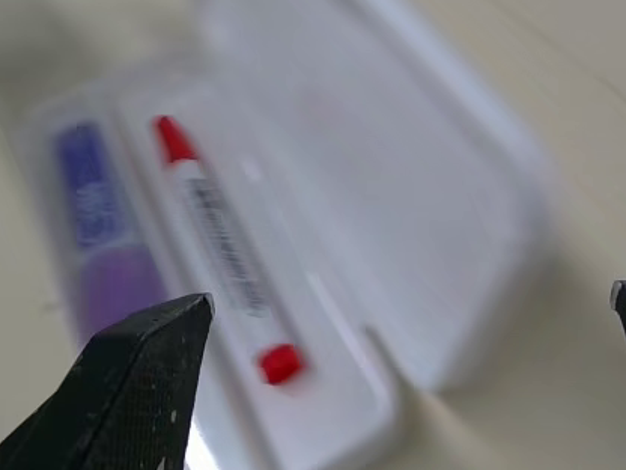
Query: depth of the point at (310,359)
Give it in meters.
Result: 0.202 meters
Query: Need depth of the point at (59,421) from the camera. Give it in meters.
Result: 0.064 meters
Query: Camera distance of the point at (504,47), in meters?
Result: 0.259 meters
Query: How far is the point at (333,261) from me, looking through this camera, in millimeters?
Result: 219 millimeters
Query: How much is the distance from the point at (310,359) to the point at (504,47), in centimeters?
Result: 16.2 centimeters
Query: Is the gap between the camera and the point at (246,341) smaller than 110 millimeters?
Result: nope
